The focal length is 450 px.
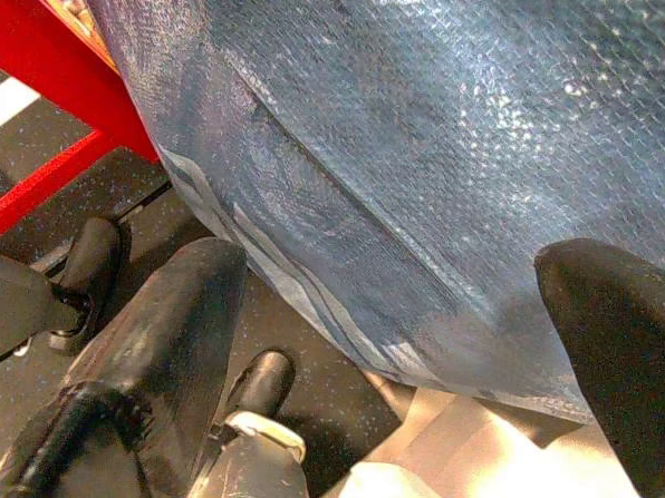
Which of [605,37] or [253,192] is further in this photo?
[253,192]

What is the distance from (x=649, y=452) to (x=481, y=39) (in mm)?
83

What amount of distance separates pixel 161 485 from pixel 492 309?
125 mm

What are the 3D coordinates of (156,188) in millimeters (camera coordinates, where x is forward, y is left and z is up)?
(627, 247, 85)

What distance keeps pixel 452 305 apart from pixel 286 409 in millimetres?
511

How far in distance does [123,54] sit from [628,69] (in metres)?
0.27

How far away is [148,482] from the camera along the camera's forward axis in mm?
61

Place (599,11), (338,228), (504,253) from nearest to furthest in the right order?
(599,11)
(504,253)
(338,228)

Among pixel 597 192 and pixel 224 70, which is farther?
pixel 224 70

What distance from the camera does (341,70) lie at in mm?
125

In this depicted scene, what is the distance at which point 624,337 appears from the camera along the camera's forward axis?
74mm

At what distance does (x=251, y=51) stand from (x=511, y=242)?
102mm

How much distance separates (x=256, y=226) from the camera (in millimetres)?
278

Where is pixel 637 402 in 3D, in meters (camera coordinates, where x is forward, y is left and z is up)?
(0.072, -0.049, -0.025)

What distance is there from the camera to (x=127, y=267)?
2.057 feet

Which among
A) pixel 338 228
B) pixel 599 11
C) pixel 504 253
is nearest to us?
pixel 599 11

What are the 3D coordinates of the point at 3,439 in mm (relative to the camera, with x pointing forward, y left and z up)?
(616, 454, -264)

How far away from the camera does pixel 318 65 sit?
0.426 feet

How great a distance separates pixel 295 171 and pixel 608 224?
0.372 ft

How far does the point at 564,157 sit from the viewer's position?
4.14 inches

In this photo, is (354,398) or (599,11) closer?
(599,11)

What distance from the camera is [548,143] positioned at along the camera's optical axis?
0.343ft

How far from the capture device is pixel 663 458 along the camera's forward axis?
0.07 m
